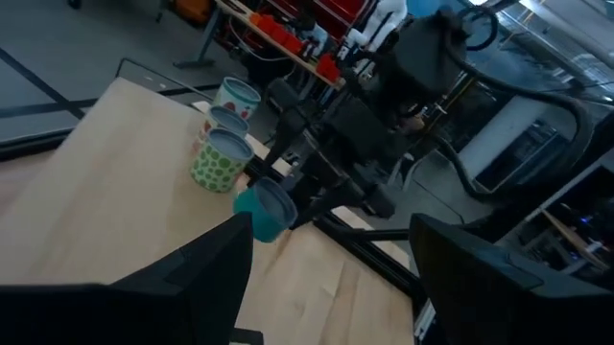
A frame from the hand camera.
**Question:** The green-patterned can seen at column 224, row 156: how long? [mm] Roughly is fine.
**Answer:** 81 mm

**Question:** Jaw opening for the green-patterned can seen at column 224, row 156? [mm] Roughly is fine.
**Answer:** 56 mm

